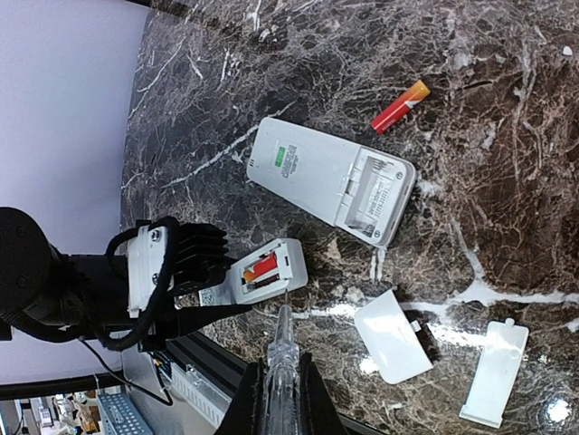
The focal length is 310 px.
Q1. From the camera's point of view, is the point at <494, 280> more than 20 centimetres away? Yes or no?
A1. No.

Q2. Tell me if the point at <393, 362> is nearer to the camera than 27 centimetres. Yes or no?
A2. Yes.

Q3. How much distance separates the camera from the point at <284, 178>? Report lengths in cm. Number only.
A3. 22.6

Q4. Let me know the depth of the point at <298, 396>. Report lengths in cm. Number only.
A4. 7.5

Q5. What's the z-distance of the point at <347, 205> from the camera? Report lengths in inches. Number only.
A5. 7.4

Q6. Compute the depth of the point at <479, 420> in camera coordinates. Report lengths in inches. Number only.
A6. 5.0

